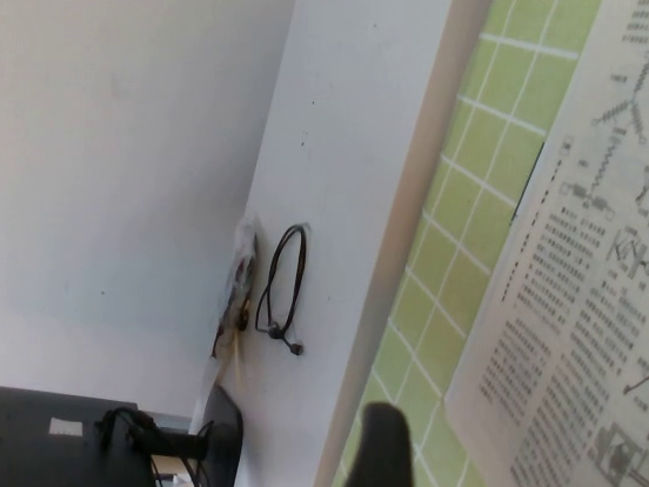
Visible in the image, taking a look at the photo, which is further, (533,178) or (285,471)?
(285,471)

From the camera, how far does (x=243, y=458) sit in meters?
0.799

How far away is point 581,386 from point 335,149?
0.452 metres

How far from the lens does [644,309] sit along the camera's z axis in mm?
252

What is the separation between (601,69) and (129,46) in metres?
0.719

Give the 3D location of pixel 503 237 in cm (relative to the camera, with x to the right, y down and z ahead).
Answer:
(10.3, -0.4, 41.3)

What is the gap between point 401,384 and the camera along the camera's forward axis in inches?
19.63

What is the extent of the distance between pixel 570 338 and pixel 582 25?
18.1cm

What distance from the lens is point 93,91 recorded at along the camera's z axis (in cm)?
94.0

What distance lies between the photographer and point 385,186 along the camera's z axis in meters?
0.561

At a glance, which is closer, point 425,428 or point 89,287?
point 425,428

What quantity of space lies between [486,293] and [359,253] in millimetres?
190

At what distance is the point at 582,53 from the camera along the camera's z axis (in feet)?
1.240

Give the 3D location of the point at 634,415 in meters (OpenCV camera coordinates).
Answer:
(0.105, 0.059, 0.245)

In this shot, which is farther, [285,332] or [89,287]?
[89,287]

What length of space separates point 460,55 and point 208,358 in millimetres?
672

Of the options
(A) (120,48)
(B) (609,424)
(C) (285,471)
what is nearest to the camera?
(B) (609,424)

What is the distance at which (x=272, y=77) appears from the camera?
0.987 meters

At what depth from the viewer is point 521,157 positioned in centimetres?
41.6

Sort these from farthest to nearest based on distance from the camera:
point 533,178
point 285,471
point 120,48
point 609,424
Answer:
point 120,48, point 285,471, point 533,178, point 609,424

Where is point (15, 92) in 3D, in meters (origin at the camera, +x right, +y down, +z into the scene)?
(-0.396, -0.194, 0.919)

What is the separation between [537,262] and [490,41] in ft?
0.633

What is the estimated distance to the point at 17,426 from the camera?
2.560 ft
